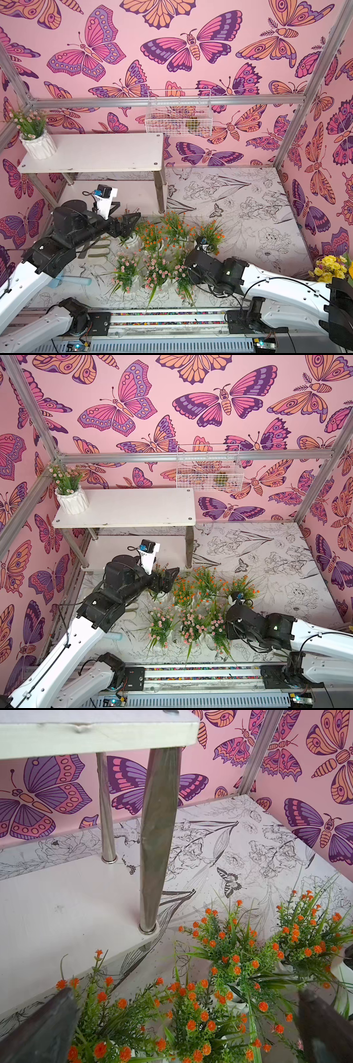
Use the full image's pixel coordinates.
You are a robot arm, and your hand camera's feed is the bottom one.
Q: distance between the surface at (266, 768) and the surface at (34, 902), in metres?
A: 0.801 metres.
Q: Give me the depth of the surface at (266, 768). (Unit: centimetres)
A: 76.7 centimetres.
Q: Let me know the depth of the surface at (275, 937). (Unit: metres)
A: 0.296 metres.
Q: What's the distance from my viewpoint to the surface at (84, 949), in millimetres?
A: 339 millimetres.
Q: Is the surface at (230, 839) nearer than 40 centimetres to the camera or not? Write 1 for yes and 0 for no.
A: 0
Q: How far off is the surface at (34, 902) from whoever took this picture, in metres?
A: 0.371 metres.
